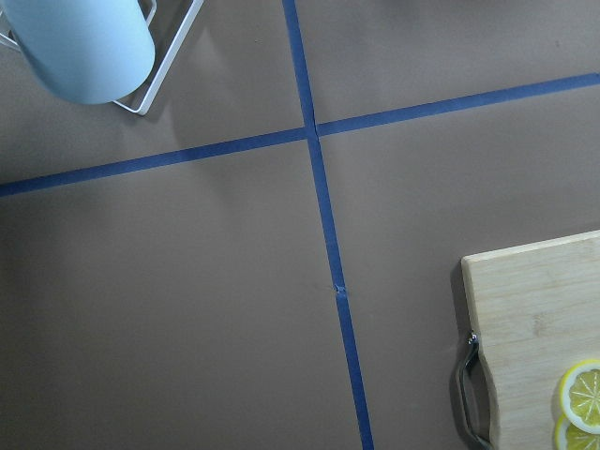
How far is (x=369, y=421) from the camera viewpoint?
0.375 meters

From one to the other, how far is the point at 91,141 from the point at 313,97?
18.6 cm

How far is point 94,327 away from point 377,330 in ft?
0.788

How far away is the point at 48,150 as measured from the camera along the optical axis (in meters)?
0.359

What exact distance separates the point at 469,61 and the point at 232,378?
327 millimetres

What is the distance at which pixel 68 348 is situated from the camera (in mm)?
372

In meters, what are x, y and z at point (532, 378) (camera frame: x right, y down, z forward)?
(0.186, 0.121, 0.349)

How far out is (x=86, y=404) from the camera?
0.375 meters

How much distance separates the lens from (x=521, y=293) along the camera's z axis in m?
0.347

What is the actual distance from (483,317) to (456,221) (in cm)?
8.0

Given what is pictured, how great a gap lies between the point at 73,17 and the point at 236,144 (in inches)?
6.13

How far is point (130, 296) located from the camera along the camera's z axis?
36.8cm

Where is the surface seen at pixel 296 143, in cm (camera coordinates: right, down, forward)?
(-0.3, -6.9, 35.7)

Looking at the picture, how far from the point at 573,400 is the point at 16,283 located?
0.465m

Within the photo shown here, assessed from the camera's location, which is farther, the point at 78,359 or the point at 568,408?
the point at 78,359

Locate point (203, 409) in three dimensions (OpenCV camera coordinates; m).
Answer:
(-0.083, 0.156, 0.375)

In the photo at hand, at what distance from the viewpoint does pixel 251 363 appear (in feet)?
1.221

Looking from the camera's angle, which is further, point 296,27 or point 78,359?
point 78,359

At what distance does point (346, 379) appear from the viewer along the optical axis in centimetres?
37.3

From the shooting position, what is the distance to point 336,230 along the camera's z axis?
14.28 inches
